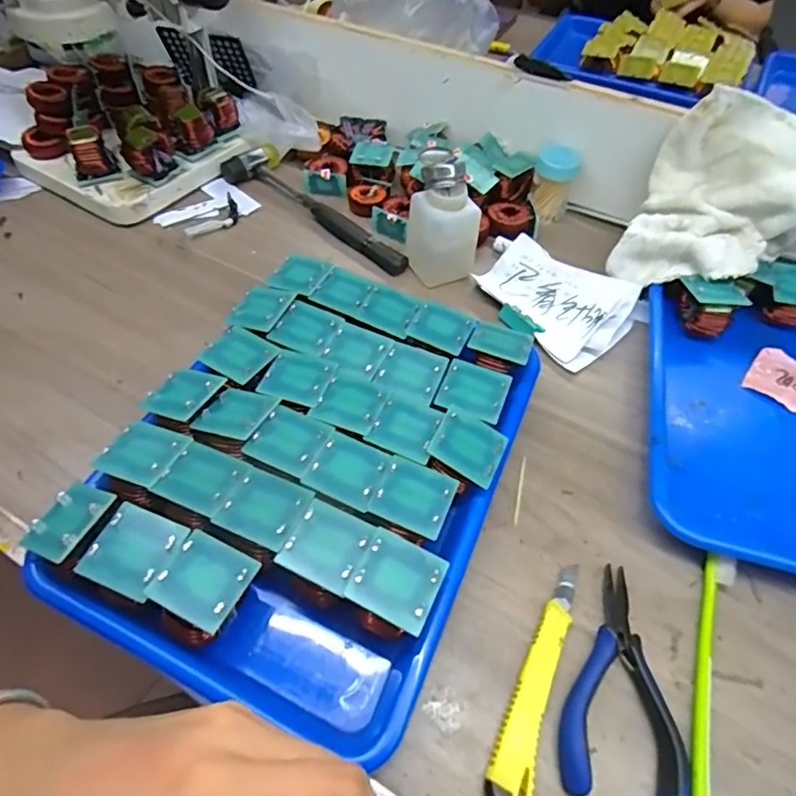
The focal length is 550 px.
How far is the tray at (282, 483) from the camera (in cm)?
38.8
